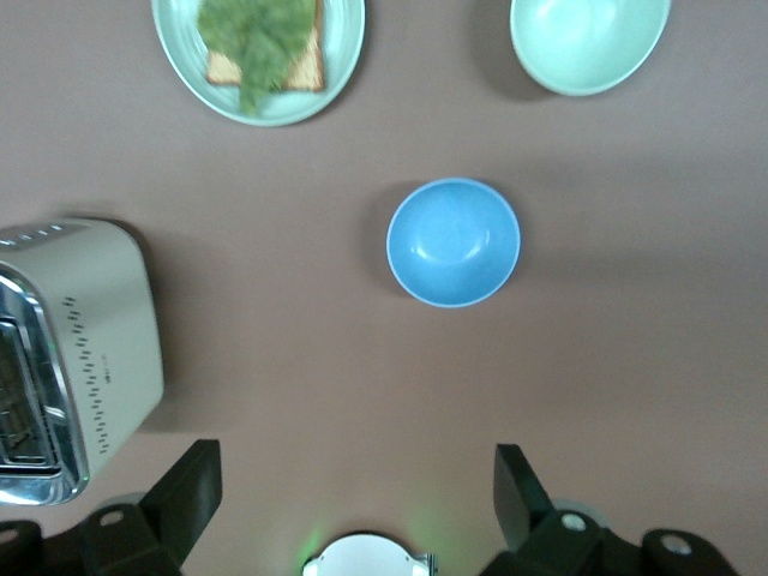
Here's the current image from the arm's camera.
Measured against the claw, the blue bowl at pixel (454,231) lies right.
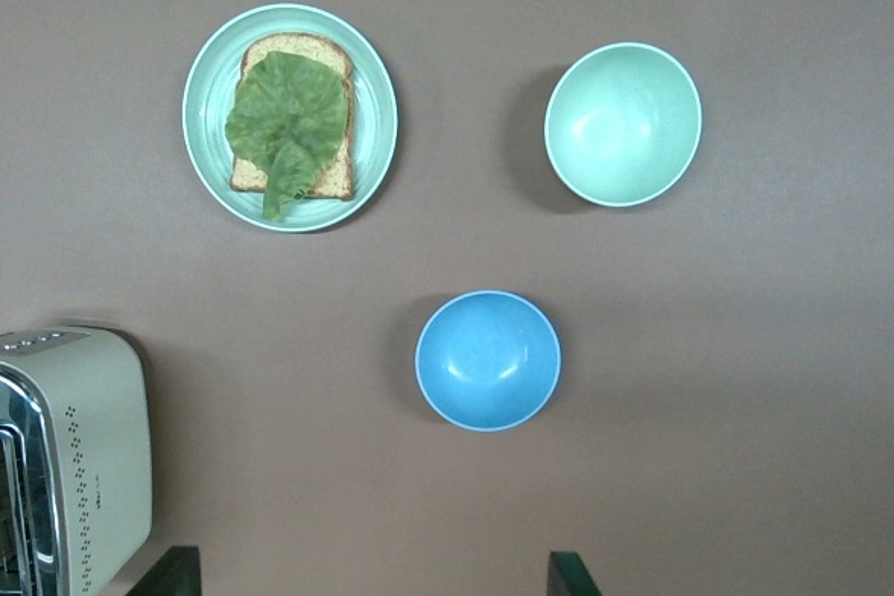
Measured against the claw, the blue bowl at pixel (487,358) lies right.
